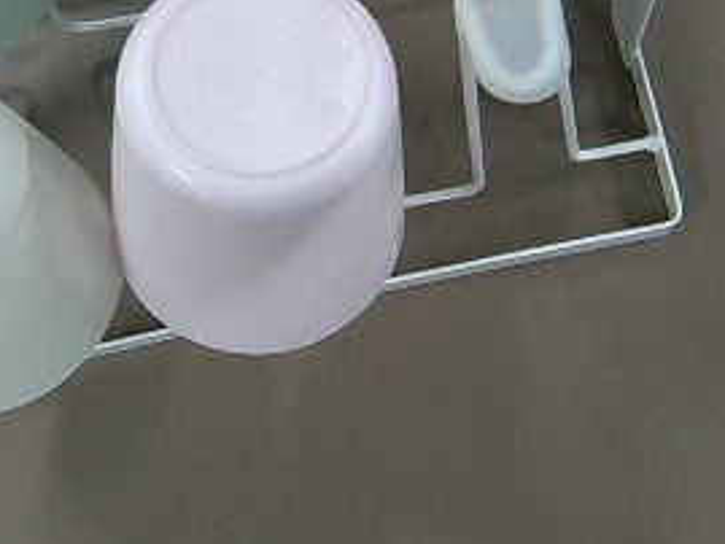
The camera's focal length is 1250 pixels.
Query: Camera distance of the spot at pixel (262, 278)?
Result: 268 mm
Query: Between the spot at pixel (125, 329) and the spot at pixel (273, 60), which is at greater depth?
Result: the spot at pixel (125, 329)
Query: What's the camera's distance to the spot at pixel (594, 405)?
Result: 388 mm
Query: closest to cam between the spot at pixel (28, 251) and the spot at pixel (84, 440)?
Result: the spot at pixel (28, 251)
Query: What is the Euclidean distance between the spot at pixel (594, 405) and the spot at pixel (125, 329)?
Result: 148 mm
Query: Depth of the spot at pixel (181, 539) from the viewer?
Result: 391 mm
